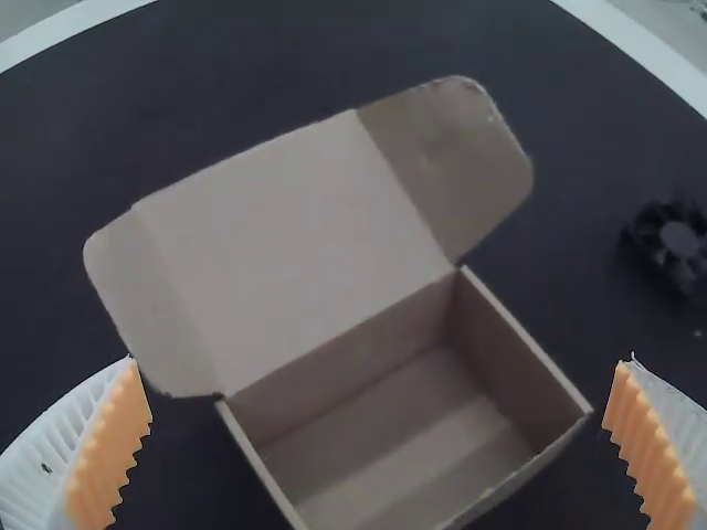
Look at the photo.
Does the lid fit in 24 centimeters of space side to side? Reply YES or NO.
YES
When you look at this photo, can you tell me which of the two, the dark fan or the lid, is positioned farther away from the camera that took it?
That would be the dark fan.
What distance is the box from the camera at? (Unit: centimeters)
Close to 35.2 centimeters.
